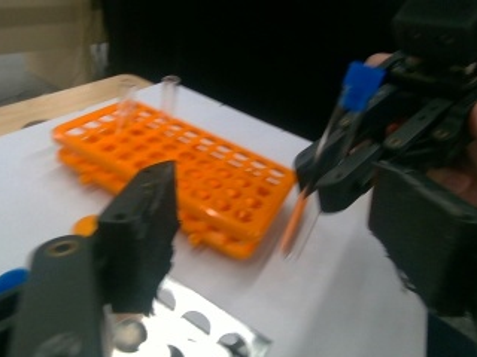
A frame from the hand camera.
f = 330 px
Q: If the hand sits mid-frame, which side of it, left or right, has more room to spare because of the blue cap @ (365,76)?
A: Left
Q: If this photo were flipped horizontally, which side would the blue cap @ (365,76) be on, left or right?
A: Left
